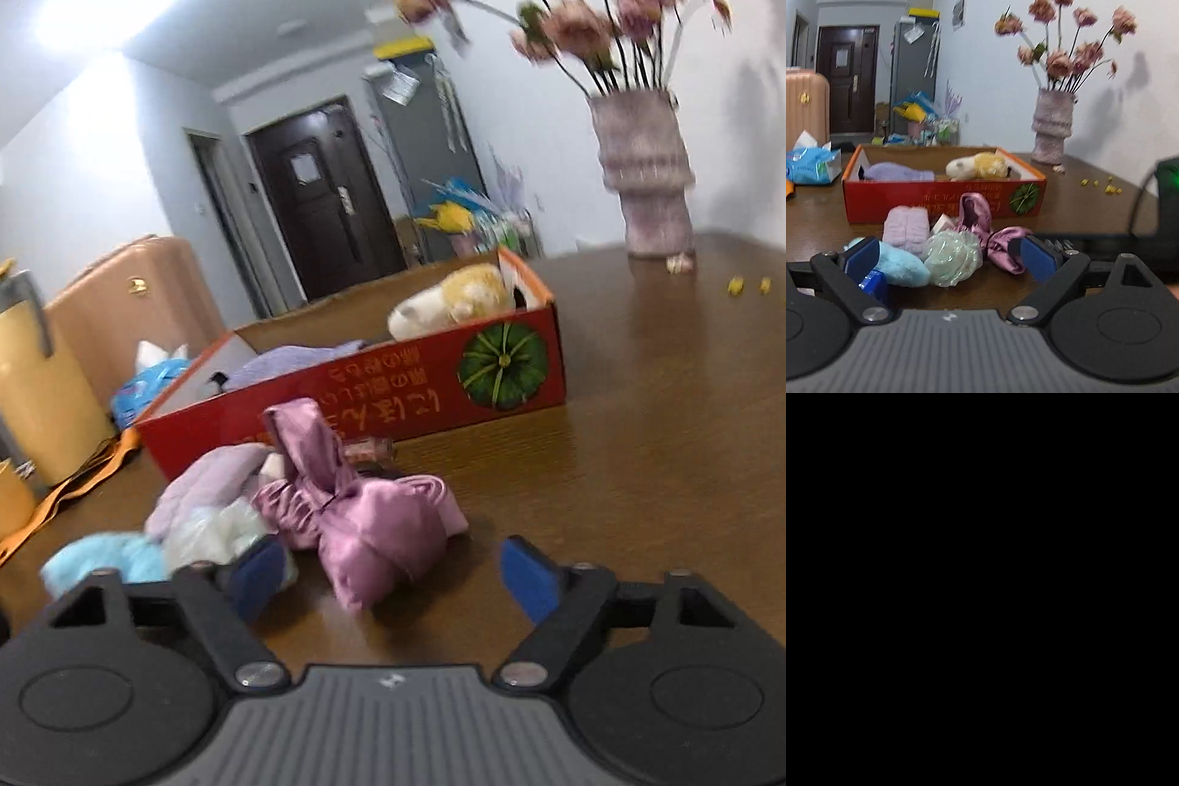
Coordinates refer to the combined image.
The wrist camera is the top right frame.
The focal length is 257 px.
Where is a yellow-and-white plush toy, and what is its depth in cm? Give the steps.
Position in the image: (976, 167)
Opposite edges: (945, 167), (1008, 165)
Apparent size = sqrt((1008 - 945)^2 + (167 - 165)^2) = 63 px
Real size ≈ 13.4 cm
Depth = focal length * real size / apparent size = 257 * 13.4 / 63 = 54.7 cm
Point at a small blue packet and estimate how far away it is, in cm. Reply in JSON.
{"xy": [873, 285], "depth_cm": 18.5}
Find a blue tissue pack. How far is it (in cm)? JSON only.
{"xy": [807, 165], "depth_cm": 46.5}
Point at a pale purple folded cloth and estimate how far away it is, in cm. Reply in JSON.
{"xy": [906, 228], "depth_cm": 29.4}
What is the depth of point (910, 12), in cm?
280.8
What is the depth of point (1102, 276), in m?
0.081
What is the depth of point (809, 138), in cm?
48.9
